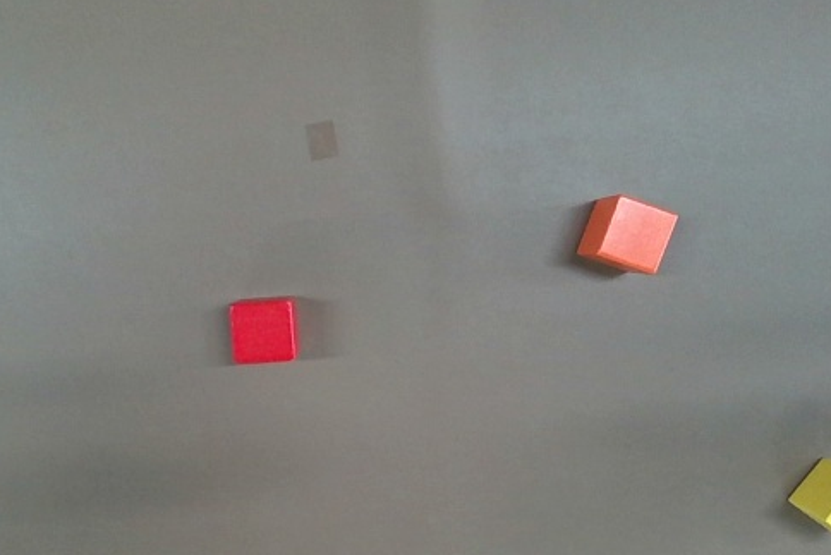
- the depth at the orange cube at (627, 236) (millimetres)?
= 515
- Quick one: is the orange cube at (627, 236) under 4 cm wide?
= no
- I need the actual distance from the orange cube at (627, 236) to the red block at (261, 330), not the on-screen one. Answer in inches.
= 11.6
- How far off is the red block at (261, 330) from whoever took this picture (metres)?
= 0.528
